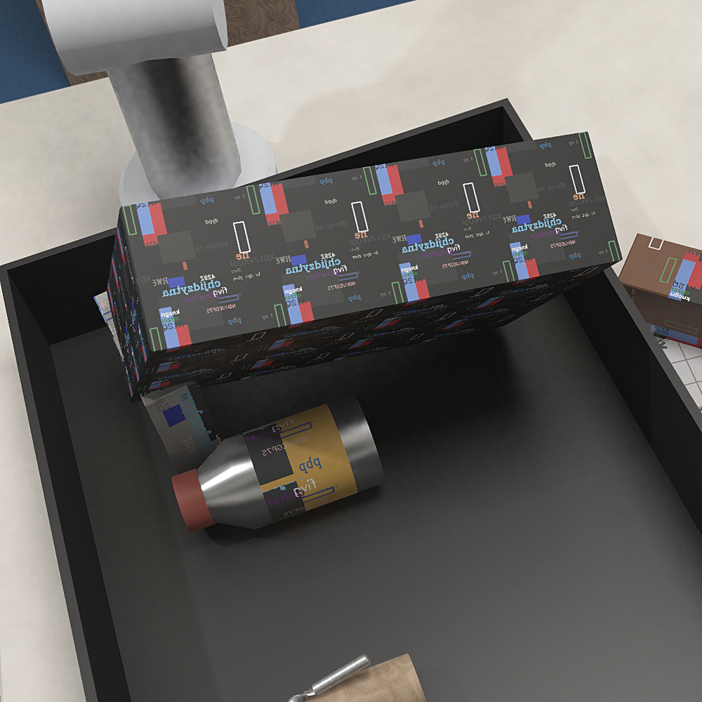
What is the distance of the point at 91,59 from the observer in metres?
0.604

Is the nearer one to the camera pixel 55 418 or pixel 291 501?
pixel 291 501

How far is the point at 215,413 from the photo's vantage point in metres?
0.662

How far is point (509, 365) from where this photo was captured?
2.154 feet

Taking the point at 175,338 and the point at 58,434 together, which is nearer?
the point at 175,338

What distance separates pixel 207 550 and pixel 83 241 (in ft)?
0.598

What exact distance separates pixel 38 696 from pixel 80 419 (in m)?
0.157

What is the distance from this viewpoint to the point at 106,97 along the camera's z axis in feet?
2.713

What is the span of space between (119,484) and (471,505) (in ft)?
0.625

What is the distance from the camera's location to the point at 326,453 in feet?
1.923

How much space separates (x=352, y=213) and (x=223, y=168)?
8.63 inches

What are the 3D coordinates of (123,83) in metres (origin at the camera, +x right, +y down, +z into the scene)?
(-0.122, -0.144, 0.636)

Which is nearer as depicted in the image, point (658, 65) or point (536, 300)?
point (536, 300)

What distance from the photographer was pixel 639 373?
0.595 meters

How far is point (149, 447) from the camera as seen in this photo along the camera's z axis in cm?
65.4

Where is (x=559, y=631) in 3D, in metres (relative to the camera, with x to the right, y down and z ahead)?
(0.100, 0.134, 0.568)

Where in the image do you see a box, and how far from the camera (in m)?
(352, 260), 0.496 m

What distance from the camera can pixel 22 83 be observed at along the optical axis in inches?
88.16
